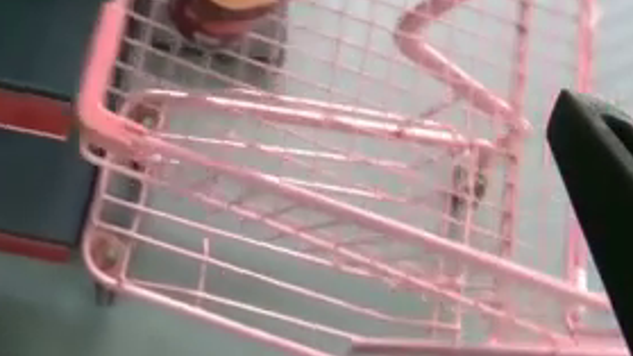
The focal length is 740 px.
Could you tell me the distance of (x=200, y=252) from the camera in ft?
3.623

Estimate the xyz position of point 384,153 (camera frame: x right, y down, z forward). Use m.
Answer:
(0.104, -0.041, 1.238)

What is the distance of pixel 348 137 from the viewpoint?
4.001 feet

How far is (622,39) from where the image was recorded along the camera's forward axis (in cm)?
142.2

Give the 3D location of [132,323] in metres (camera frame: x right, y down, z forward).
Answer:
(-0.273, 0.215, 1.082)

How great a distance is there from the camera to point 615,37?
1426 millimetres

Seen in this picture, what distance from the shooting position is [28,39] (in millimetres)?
616

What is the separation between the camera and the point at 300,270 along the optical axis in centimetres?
115.6

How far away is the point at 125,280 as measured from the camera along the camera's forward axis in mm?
970

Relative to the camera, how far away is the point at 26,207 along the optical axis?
0.958m

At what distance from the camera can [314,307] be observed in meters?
1.142

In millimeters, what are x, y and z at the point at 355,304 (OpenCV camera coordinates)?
(53, 192, 1163)
